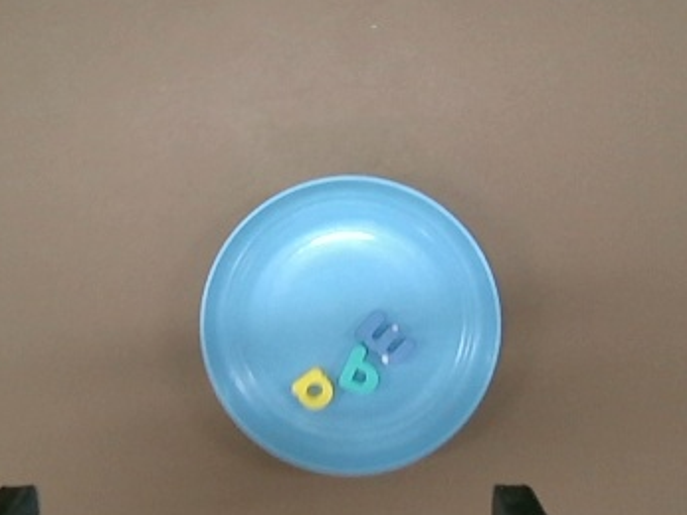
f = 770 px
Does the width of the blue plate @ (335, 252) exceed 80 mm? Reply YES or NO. YES
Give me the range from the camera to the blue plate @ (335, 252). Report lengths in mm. 523 mm
